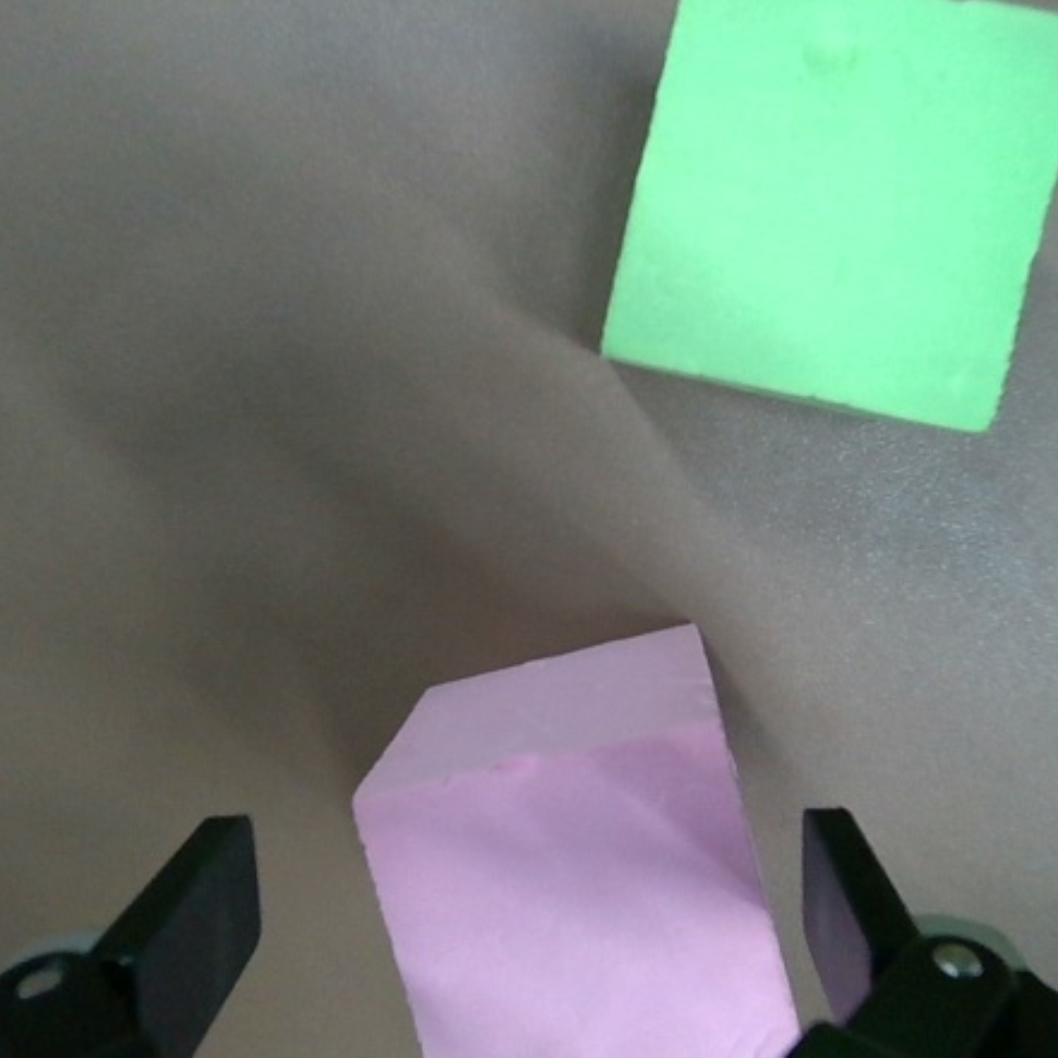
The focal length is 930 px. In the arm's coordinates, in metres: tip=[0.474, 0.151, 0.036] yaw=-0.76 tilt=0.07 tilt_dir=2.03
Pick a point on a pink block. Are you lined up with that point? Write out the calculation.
Pink block: pixel (564, 867)
Spot straight below the gripper: (532, 824)
Gap right in the picture ≈ 0.007 m
Gap up in the picture ≈ 0.003 m
Picture right, in the arm's axes = (cos(yaw), sin(yaw)) = (cos(-0.76), sin(-0.76)) = (0.725, -0.689)
Picture up, in the arm's axes = (-sin(yaw), cos(yaw)) = (0.689, 0.725)
Move = gap right × picture right + gap up × picture up = 0.007 × (0.725, -0.689) + 0.003 × (0.689, 0.725) = (0.007, -0.003) m
Target = tip + move = (0.474, 0.151) + (0.007, -0.003) = (0.481, 0.148) m
Distance to move = √(0.007² + (-0.003)²) = 0.008 m
Lined up (within 0.02 m)? 0.008 < 0.02, so yes
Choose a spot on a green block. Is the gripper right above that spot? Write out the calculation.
Green block: pixel (852, 183)
Spot straight below the gripper: (532, 824)
Gap right in the picture ≈ 0.050 m
Gap up in the picture ≈ 0.106 m
Picture right, in the arm's axes = (cos(yaw), sin(yaw)) = (cos(-0.76), sin(-0.76)) = (0.725, -0.689)
Picture up, in the arm's axes = (-sin(yaw), cos(yaw)) = (0.689, 0.725)
Move = gap right × picture right + gap up × picture up = 0.050 × (0.725, -0.689) + 0.106 × (0.689, 0.725) = (0.109, 0.042) m
Target = tip + move = (0.474, 0.151) + (0.109, 0.042) = (0.583, 0.193) m
Distance to move = √(0.109² + 0.042²) = 0.117 m
Lined up (within 0.02 m)? 0.117 ≥ 0.02, so no
